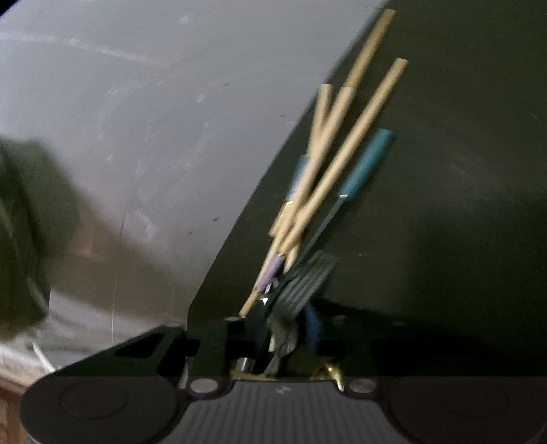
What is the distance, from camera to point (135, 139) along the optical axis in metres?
0.259

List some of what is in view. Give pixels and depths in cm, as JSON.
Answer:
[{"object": "dark mat", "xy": [463, 170], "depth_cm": 10.0}, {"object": "chopsticks", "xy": [338, 163], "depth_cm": 18.0}]

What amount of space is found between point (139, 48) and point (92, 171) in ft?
0.504

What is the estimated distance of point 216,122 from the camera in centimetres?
26.8

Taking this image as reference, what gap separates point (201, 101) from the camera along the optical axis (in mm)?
249

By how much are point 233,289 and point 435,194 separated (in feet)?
0.771

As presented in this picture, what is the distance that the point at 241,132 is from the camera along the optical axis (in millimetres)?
280

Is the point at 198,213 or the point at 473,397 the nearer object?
the point at 473,397

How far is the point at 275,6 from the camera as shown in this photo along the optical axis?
0.644 feet

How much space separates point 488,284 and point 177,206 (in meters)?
0.323

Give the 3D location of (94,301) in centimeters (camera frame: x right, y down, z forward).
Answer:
(-34.1, 14.4, 41.4)

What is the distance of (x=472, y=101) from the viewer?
0.326 ft

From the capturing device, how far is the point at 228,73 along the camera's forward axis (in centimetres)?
23.6

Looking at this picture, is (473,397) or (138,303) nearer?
(473,397)

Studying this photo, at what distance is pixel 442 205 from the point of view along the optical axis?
106 mm

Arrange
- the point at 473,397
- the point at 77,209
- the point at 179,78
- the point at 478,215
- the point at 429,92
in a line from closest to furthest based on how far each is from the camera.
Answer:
1. the point at 473,397
2. the point at 478,215
3. the point at 429,92
4. the point at 179,78
5. the point at 77,209

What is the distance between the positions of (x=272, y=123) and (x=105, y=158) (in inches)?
7.68

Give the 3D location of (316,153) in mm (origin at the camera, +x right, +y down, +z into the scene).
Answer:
(33, -54, 204)
